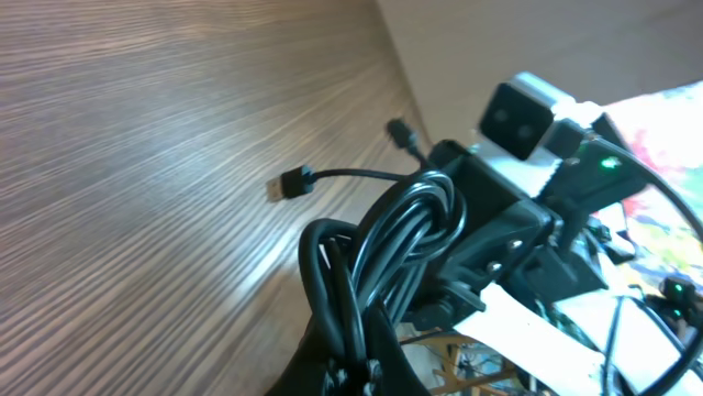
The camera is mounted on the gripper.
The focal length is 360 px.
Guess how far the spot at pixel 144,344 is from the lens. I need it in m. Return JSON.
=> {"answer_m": 0.262}
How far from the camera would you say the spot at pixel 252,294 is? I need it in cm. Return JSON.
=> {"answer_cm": 35.2}
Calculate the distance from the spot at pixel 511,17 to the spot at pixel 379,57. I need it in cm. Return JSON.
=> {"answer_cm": 27.2}
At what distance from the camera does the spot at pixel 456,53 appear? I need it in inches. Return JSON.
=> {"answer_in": 30.2}
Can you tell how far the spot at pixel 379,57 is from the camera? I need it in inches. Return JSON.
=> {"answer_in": 28.4}
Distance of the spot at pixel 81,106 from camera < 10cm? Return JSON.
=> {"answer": false}
